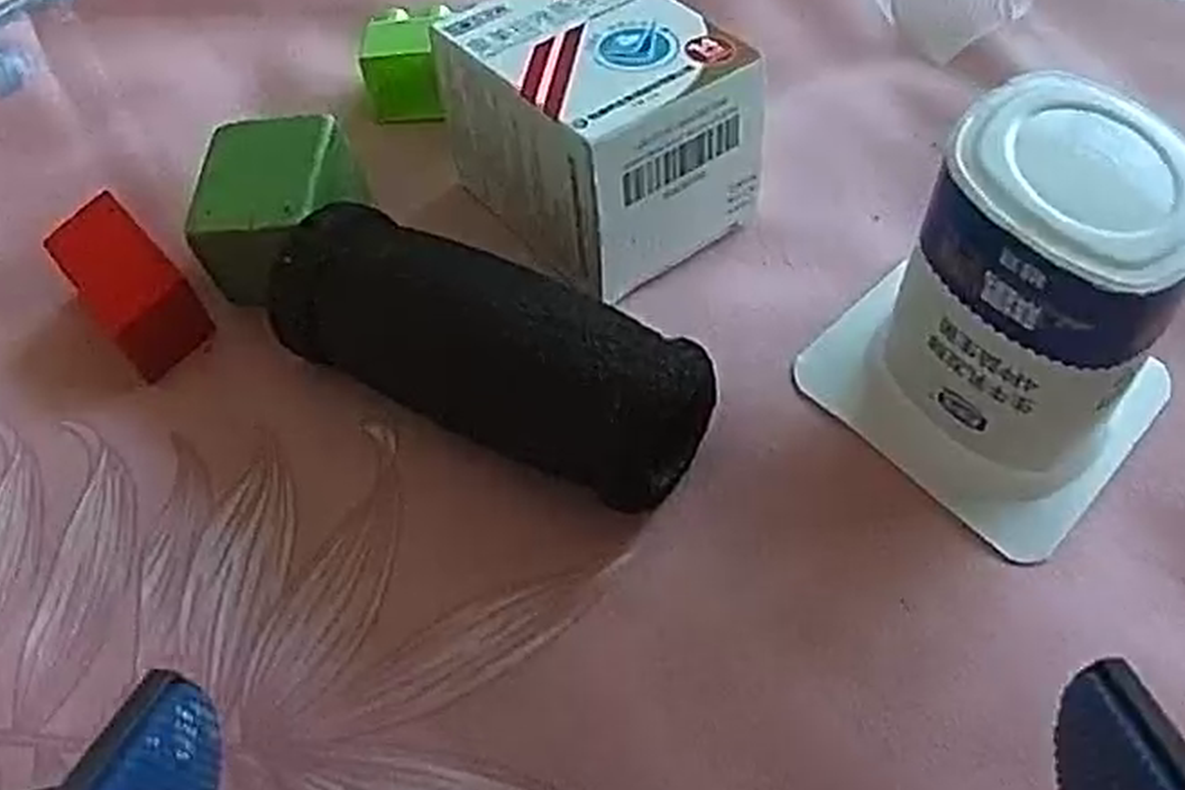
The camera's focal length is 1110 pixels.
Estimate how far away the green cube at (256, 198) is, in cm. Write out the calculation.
Actual size ~ 4.0 cm
Opposite edges: (198, 257), (335, 120)
Size in pixels = sqrt((335 - 198)**2 + (257 - 120)**2) = 194 px
Depth = focal length * actual size / size in pixels = 1110 * 4.0 / 194 = 22.9 cm
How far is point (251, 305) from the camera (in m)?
0.23
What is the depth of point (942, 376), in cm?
19.0
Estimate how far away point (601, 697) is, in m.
0.18
